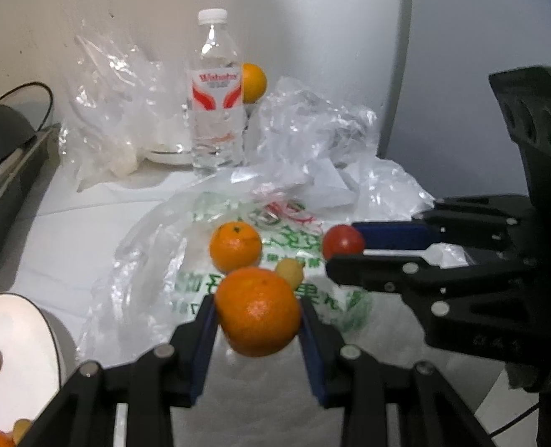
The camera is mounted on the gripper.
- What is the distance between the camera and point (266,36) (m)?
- 0.507 metres
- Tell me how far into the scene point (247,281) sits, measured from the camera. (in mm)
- 102 millimetres
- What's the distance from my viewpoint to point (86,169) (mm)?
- 300 millimetres
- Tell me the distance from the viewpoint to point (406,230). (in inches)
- 5.5 inches
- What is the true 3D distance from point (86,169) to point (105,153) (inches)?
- 1.8 inches
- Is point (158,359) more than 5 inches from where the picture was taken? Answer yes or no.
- no
